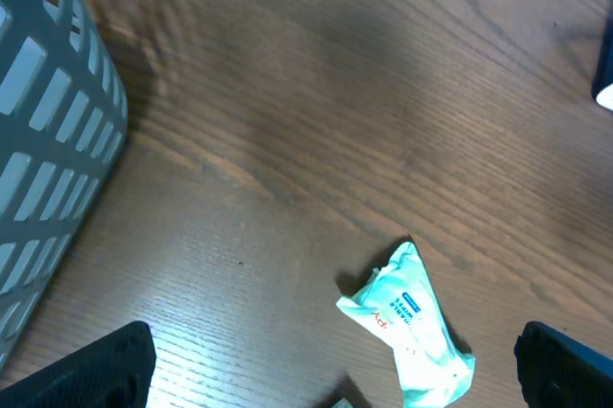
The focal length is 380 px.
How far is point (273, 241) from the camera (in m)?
0.30
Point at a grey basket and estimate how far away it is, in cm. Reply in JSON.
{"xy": [41, 115], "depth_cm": 13.6}
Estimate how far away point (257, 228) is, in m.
0.29
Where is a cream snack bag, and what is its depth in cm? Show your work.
Pixel: (394, 309)
Opposite edges: (373, 271), (454, 399)
Size in the image = sqrt((454 - 373)^2 + (399 - 271)^2) = 151 px
Real size ≈ 11.2 cm
Depth = focal length * real size / size in the image = 380 * 11.2 / 151 = 28.2 cm
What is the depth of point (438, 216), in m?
0.33
